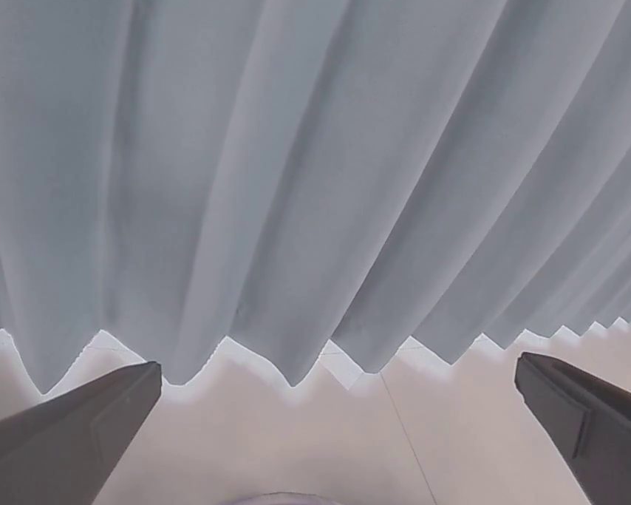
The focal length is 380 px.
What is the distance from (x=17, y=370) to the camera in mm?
507

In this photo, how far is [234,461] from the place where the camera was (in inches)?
22.89

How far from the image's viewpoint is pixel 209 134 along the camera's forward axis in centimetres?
31.7

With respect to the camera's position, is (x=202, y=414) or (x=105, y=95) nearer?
(x=105, y=95)

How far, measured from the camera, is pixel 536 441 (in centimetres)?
77.8

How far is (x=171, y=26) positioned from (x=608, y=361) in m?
1.403

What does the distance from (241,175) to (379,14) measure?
0.212 metres

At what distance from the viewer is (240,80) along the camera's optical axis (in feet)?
0.922

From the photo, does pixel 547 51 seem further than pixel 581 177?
No

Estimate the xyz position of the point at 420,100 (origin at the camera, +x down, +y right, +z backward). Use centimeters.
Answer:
(-14.8, 10.5, -34.8)

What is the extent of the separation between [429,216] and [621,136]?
1.089 feet

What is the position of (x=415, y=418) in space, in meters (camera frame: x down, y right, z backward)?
(0.347, 0.200, -0.758)

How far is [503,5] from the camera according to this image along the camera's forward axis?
27.2 centimetres

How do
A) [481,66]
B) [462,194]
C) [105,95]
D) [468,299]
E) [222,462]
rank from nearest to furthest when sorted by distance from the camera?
[105,95]
[481,66]
[462,194]
[222,462]
[468,299]

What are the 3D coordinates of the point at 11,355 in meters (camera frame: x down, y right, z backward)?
(0.182, -0.475, -0.514)

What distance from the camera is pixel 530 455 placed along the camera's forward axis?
0.740 meters

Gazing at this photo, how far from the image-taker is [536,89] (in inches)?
15.07

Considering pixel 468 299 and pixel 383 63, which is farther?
pixel 468 299

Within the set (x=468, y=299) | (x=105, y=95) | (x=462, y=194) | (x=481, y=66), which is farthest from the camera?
(x=468, y=299)

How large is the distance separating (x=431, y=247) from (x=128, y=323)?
43.9 cm

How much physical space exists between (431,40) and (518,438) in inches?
33.40

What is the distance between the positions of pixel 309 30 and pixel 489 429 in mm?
841

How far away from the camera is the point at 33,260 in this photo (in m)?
0.357
